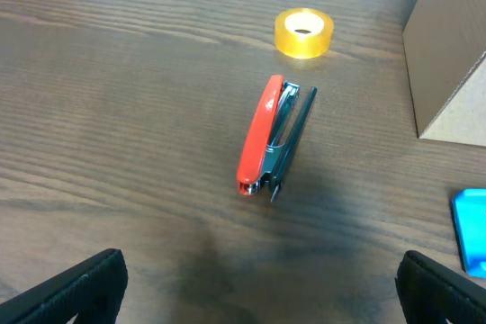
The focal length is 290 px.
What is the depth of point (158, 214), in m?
0.196
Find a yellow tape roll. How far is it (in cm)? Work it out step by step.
Location: (304, 25)
Edge pixels: (274, 33), (332, 33)
Size in pixels = 332 − 274 = 58 px
Real size ≈ 5.3 cm
Distance = focal length × real size ÷ size in pixels = 290 × 5.3 ÷ 58 = 26.5 cm
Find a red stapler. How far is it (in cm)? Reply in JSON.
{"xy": [266, 158], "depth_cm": 19.7}
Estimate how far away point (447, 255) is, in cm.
18.3
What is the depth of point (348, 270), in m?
0.178
